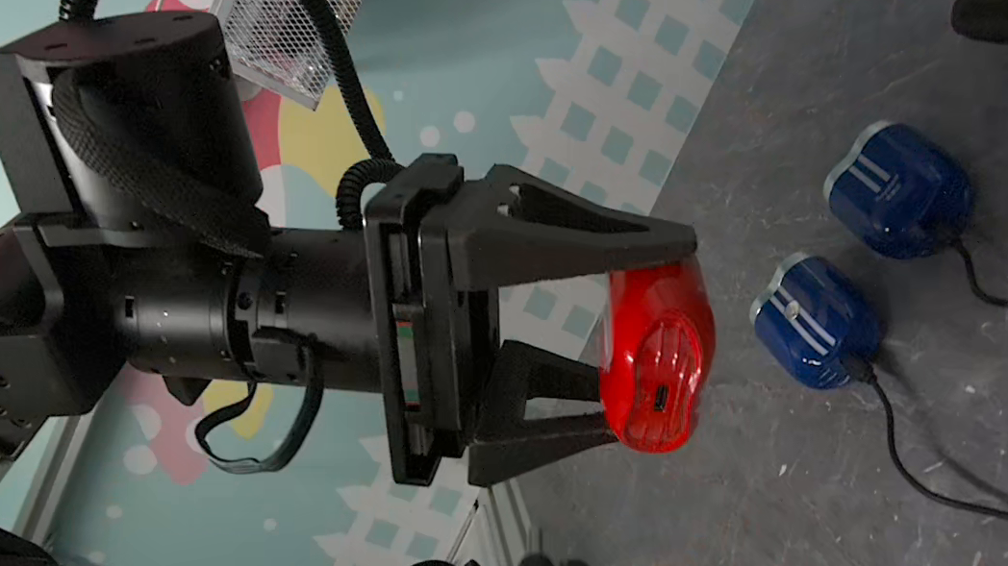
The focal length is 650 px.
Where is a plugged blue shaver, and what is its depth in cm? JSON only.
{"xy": [896, 191], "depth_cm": 32.0}
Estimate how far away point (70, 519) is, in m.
0.672
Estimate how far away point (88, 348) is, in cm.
22.6
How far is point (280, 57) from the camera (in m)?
0.471
